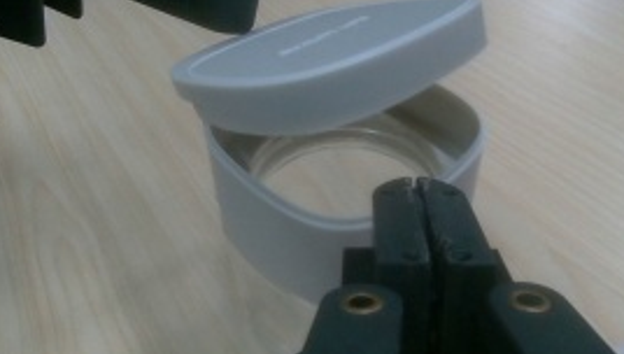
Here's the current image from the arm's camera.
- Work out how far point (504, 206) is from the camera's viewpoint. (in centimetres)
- 26.3 cm.
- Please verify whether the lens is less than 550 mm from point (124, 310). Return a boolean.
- True
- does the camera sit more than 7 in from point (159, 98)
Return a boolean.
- True
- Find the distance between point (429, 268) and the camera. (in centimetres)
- 7.8 cm.
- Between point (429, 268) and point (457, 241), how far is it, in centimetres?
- 0.8 cm.
